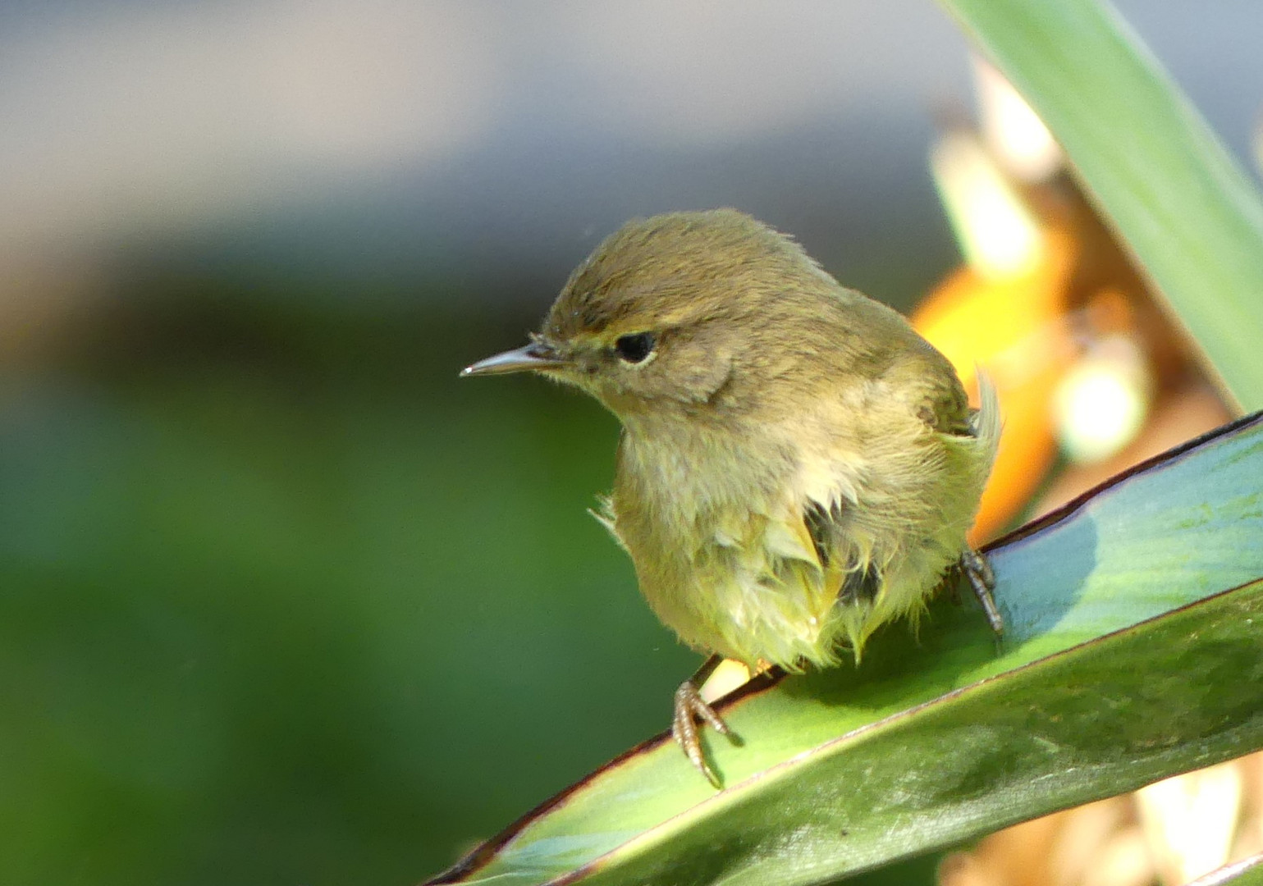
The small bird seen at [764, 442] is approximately 4 cm in width.
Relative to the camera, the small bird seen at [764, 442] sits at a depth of 23 cm.
